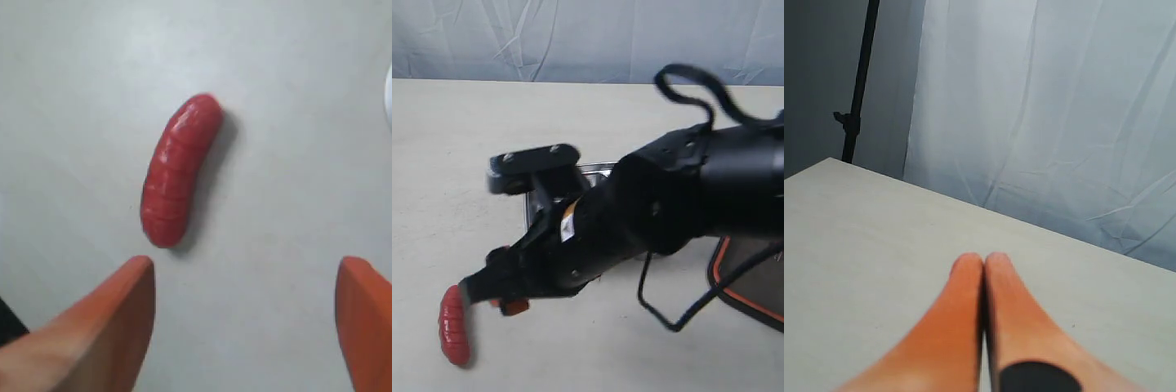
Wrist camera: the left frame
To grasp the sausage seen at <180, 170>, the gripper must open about 3 cm.
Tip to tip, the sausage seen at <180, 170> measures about 9 cm.
